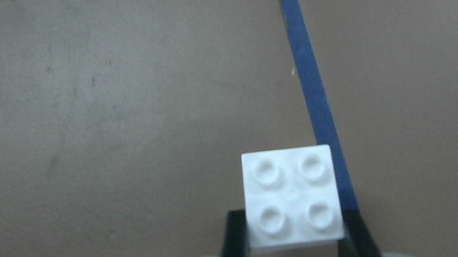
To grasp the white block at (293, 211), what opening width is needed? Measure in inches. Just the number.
1.2
